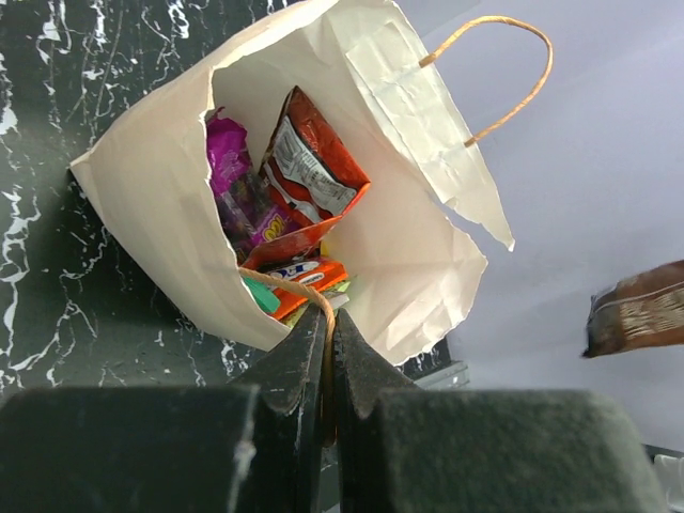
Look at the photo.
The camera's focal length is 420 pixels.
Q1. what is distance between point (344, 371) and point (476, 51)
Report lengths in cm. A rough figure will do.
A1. 96

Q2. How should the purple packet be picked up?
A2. Pinch it gently, without crushing it.

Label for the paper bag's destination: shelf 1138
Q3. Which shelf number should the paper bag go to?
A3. Shelf 1138

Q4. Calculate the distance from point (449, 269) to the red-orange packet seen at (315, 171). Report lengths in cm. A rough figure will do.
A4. 14

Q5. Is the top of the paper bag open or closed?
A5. The top of the paper bag is open.

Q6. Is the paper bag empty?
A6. No, there are several colourful packets in it.

